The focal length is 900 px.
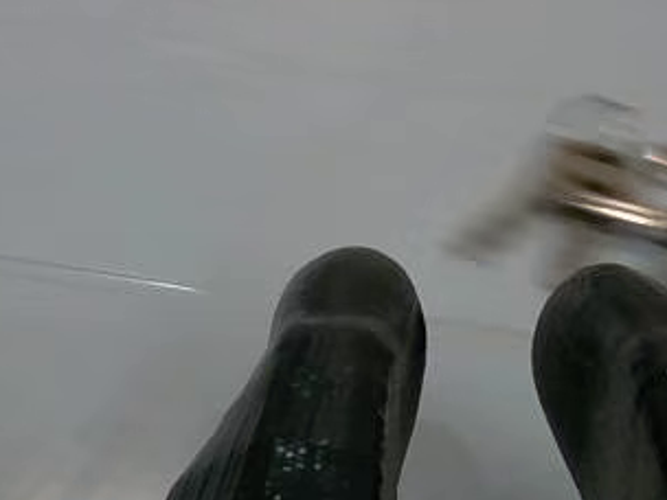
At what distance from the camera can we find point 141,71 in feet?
0.877

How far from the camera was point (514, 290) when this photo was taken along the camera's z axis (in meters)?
0.177

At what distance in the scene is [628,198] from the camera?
0.198m

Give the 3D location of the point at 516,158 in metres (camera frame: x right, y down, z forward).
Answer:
(0.047, -0.023, 0.223)

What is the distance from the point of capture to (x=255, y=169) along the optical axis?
220mm

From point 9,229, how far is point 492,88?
0.142 m

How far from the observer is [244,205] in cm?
20.6

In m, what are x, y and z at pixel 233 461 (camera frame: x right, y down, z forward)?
(-0.007, 0.015, 0.066)

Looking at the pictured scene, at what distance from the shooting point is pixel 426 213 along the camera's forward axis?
0.203 metres

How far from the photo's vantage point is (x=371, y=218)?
0.202m

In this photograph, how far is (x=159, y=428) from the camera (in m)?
0.147

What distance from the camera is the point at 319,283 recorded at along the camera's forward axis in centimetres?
9.4

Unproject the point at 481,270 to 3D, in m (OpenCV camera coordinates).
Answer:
(0.031, 0.004, 0.183)
